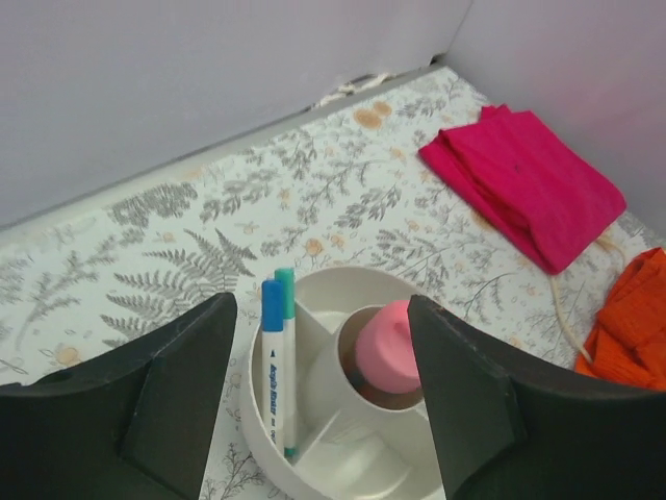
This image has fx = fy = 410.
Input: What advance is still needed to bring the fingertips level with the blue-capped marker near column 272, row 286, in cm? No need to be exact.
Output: Around 6 centimetres forward.
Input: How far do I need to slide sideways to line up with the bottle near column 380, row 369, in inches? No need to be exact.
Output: My estimate is 1 inch to the right.
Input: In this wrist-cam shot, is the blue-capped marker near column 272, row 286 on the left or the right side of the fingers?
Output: Looks like left.
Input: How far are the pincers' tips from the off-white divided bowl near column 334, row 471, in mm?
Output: Estimated at 157 millimetres.
